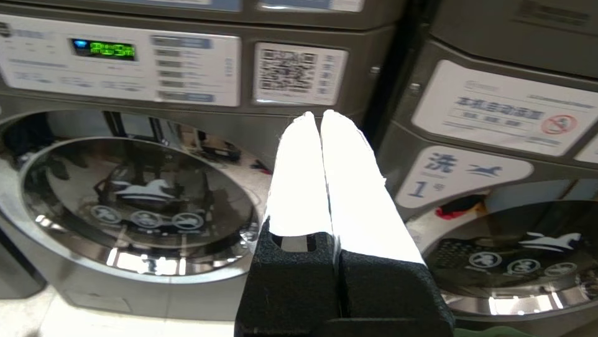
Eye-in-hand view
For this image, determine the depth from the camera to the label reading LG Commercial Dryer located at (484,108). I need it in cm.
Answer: About 47.2 cm.
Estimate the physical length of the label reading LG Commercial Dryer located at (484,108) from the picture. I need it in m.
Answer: 0.194 m end to end.
